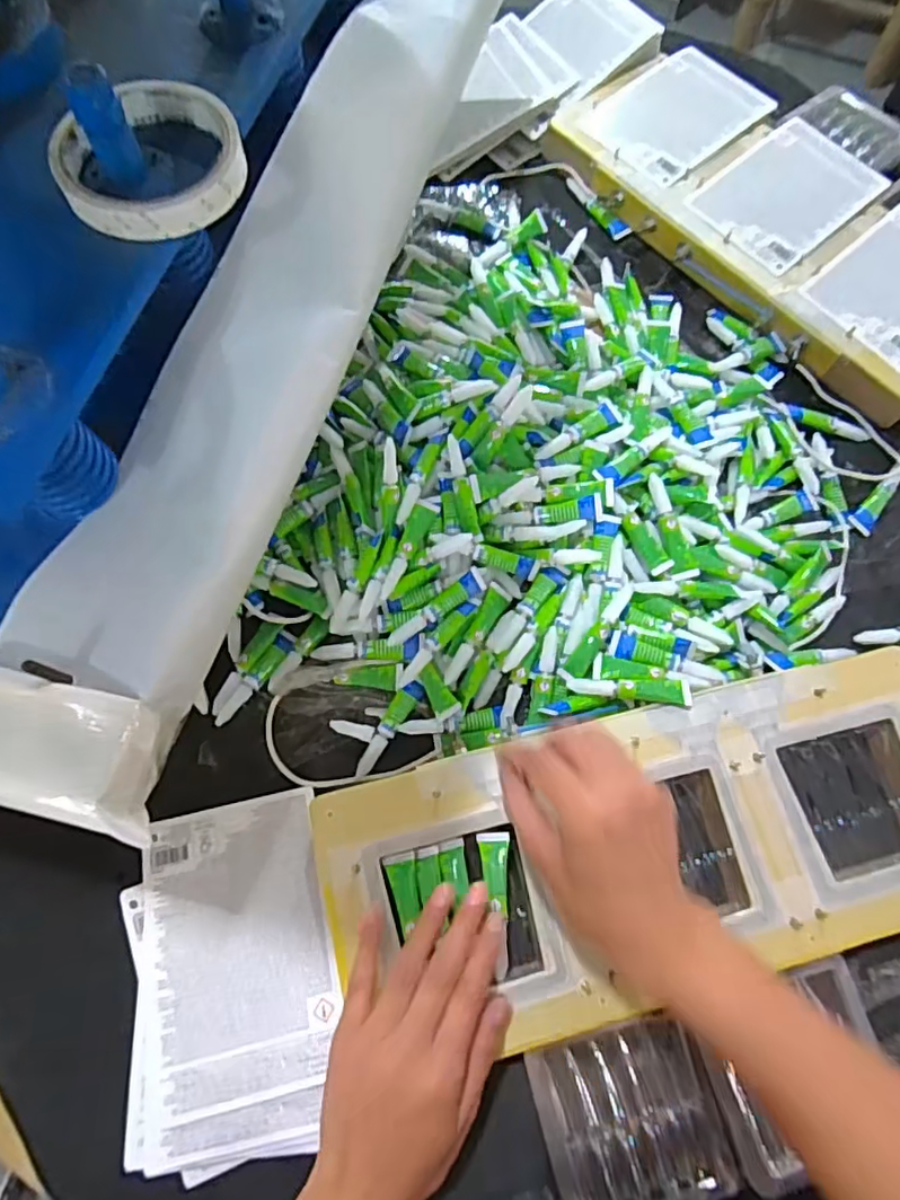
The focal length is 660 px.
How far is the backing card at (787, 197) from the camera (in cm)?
61.9
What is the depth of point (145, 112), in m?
0.320
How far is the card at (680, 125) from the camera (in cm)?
64.3
